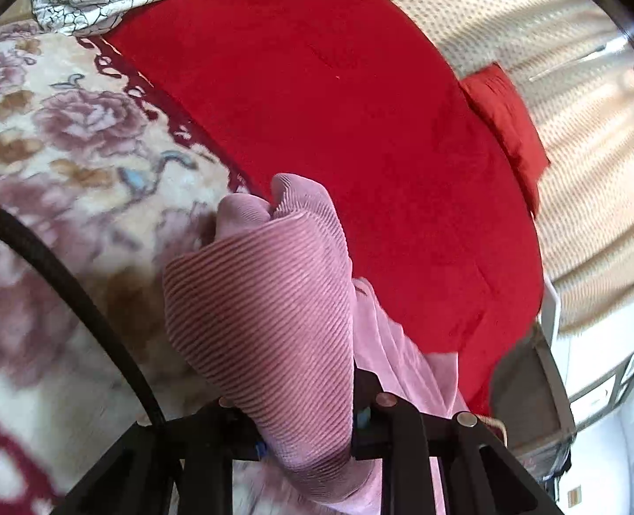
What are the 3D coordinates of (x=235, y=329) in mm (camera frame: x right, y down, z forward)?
(-20, 18, 63)

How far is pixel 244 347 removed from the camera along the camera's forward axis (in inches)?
2.52

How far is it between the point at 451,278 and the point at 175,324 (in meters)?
0.525

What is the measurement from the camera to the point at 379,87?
435 mm

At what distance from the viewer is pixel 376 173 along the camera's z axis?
44.1 cm

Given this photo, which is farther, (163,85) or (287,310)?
(163,85)

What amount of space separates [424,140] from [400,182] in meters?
0.120

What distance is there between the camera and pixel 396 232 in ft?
1.505

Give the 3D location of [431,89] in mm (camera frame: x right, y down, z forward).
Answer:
(257, -376, 474)

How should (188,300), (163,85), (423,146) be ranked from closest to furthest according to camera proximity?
(188,300)
(163,85)
(423,146)

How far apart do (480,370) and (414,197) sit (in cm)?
50.5

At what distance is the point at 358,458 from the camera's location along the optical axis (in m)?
0.069

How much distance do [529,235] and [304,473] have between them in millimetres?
793

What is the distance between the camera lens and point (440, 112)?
48.4cm

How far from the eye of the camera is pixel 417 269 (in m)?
0.469

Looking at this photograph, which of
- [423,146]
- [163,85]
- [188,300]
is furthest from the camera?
[423,146]

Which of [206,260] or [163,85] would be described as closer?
[206,260]

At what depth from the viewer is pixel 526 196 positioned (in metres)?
0.557

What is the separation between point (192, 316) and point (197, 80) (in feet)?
1.498

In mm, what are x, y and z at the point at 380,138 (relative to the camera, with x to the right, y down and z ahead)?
(115, -213, 440)

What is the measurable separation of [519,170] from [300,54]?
1.974ft

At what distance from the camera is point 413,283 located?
0.467 metres

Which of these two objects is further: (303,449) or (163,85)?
(163,85)
